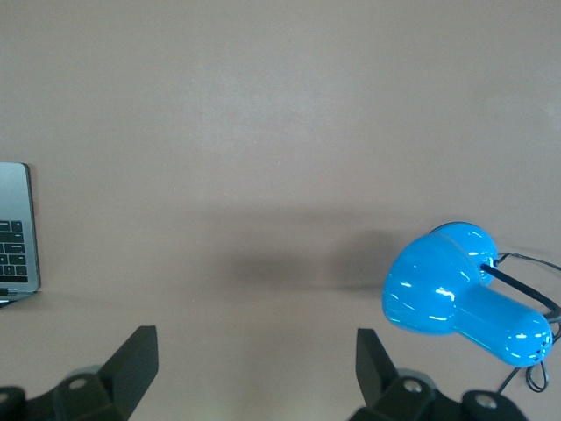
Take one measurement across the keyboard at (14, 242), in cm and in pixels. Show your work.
True span ≈ 10.3 cm
Edges: (14, 220), (14, 281)
Span in the image = 281 - 220 = 61 px
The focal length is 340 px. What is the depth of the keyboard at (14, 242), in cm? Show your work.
Depth = focal length · true span / span in the image = 340 · 10.3 / 61 = 57.4 cm
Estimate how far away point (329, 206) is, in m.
0.553
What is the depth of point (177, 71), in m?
0.509
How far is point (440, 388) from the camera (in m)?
0.619
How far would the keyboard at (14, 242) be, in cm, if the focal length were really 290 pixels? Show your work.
Depth = focal length · true span / span in the image = 290 · 10.3 / 61 = 49.0 cm
